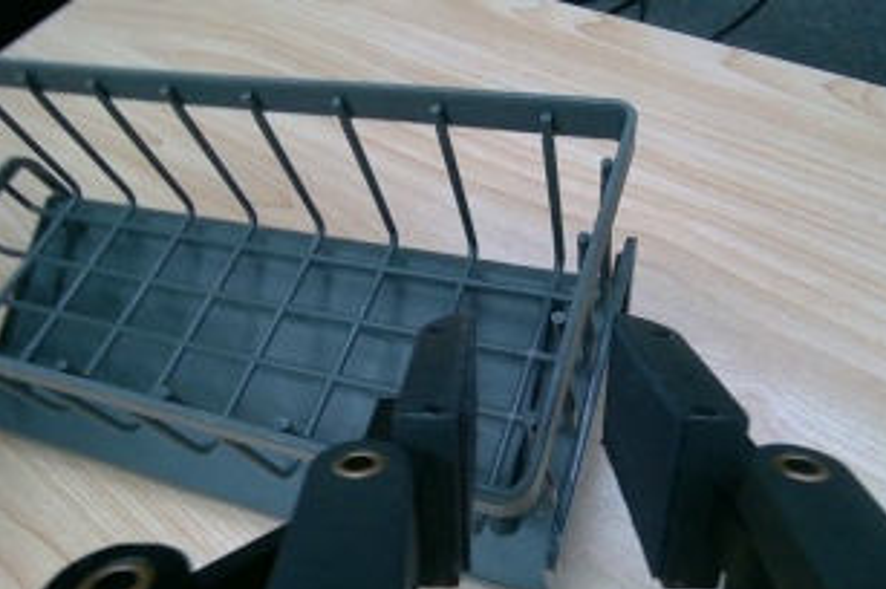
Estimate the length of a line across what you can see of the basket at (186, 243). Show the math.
Real span ~ 13.5 cm
Edges: (233, 501), (264, 78)
Span in pixels = sqrt((264 - 233)**2 + (501 - 78)**2) = 424 px
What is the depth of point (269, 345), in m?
0.218
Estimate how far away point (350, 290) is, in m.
0.223
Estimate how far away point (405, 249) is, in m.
0.227
